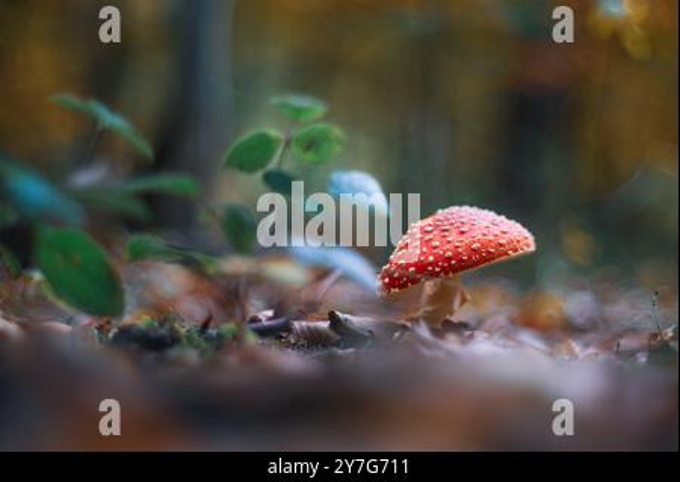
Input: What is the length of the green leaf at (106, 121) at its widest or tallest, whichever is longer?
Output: 2.5 inches
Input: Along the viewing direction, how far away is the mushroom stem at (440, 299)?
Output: 24.3 inches
